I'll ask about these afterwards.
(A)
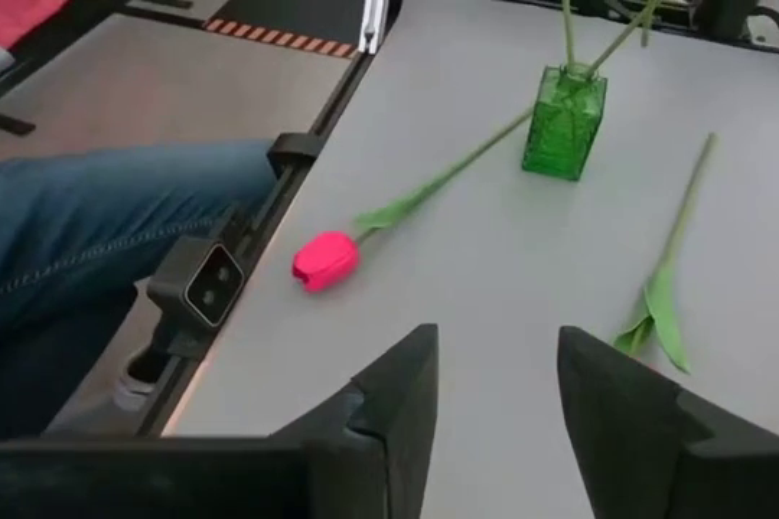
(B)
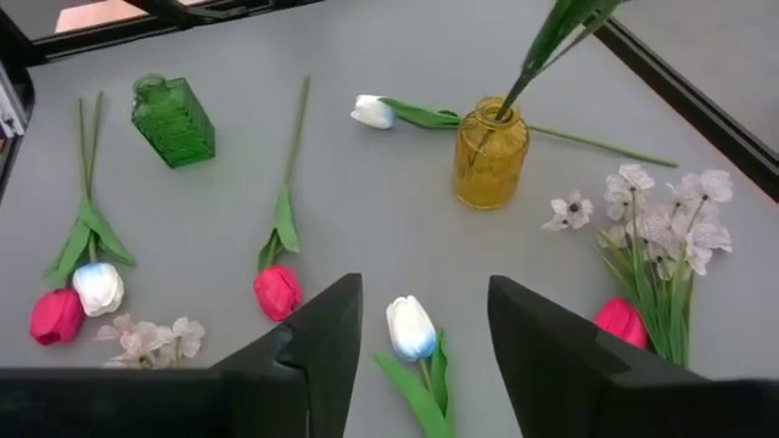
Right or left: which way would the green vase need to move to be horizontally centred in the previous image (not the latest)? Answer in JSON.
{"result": "left"}

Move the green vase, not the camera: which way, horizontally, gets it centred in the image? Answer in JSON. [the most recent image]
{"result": "right"}

